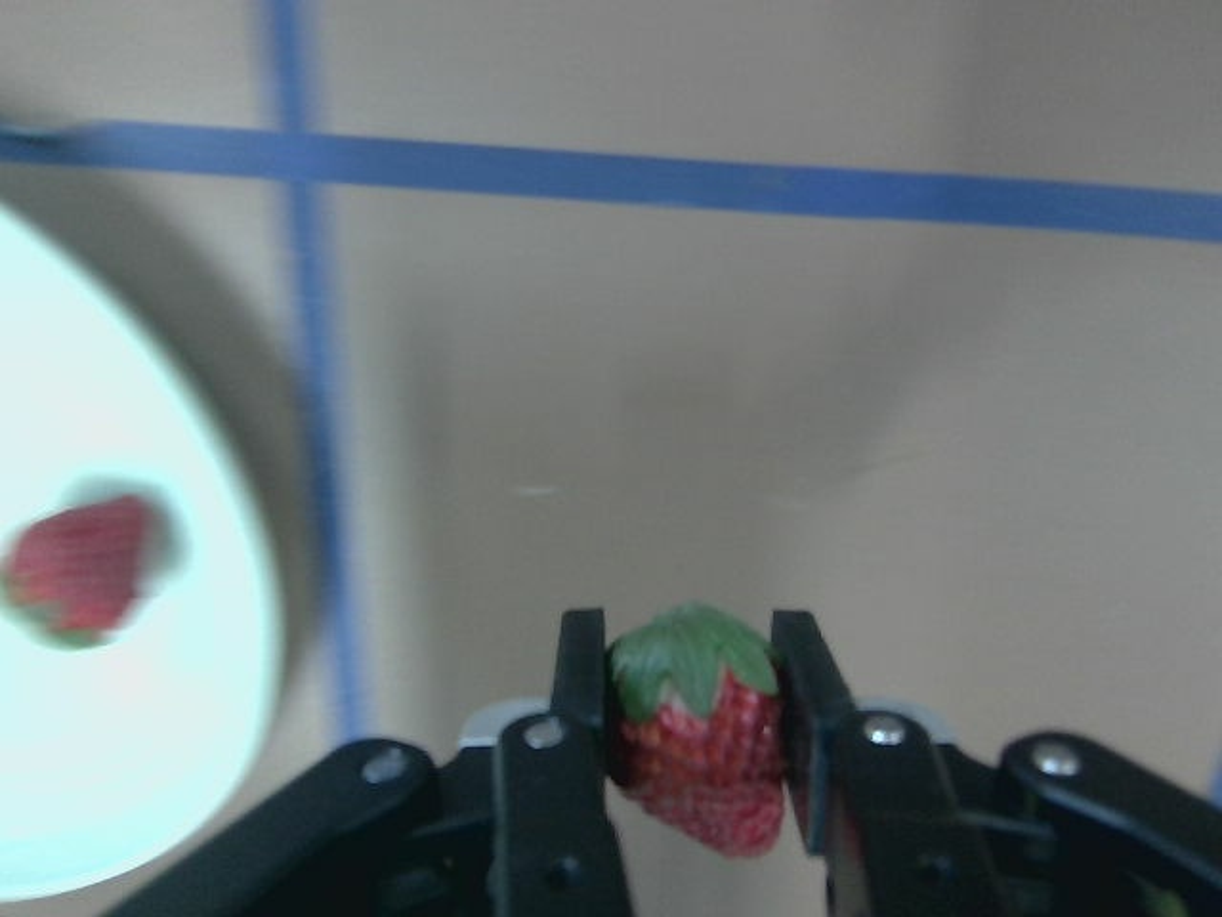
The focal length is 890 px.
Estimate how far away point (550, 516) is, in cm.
21.9
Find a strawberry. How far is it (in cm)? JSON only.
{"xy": [697, 717], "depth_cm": 12.1}
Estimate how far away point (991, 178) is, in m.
0.188
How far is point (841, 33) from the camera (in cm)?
17.9
